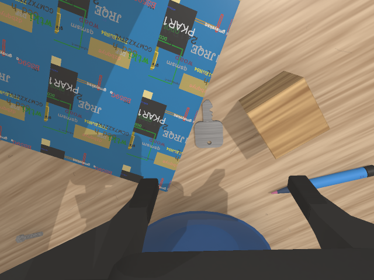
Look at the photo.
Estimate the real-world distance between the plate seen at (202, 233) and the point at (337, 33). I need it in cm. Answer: Roughly 22.7 cm.
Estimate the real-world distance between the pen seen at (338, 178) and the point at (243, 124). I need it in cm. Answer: Roughly 10.6 cm.
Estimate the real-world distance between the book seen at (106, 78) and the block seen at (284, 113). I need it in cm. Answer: Roughly 13.3 cm.
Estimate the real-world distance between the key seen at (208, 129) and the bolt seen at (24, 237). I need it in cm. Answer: Roughly 24.2 cm.
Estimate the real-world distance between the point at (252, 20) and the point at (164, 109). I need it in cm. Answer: Roughly 9.8 cm.
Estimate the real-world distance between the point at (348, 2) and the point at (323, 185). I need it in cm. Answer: Roughly 15.6 cm.
